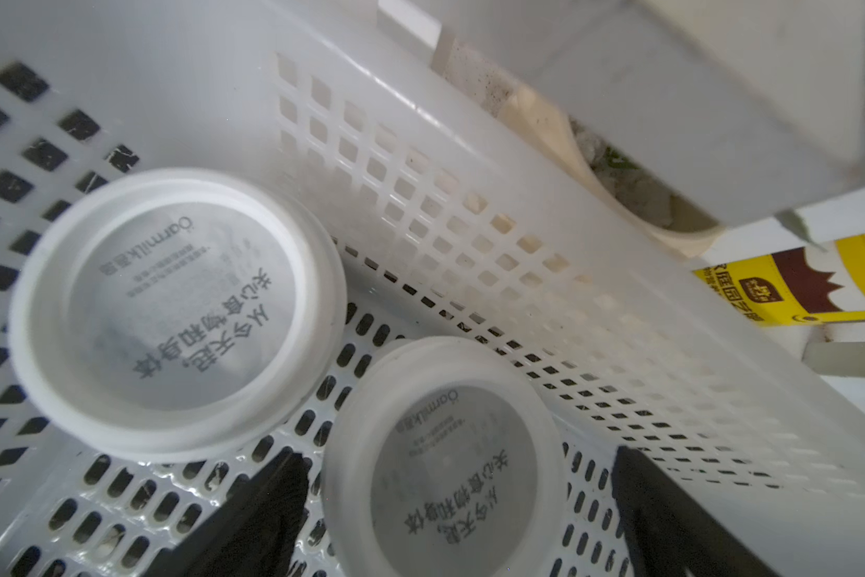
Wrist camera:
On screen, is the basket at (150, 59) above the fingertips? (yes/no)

yes

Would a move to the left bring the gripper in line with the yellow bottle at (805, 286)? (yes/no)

no

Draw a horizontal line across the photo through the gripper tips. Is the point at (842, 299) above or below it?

above

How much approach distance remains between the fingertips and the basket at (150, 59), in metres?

0.056

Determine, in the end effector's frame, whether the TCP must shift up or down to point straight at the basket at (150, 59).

up

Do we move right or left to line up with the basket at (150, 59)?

left

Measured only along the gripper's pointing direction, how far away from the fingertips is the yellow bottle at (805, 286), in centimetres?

7.8

